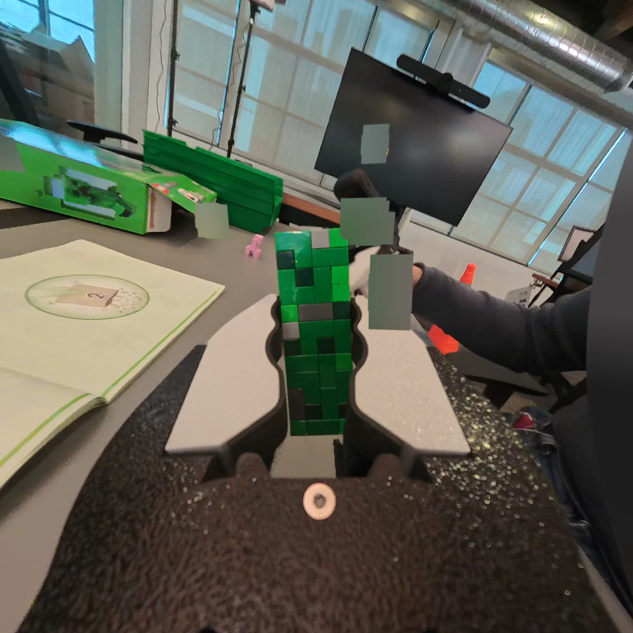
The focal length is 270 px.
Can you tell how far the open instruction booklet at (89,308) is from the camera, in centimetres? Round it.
Close to 23 cm.

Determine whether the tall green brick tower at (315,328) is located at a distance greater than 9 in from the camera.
nope

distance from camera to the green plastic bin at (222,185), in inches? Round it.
I'd say 23 in.

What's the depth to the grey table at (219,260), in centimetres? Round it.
Close to 42 cm.

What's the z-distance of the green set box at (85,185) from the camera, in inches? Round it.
About 14 in.

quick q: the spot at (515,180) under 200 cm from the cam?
nope

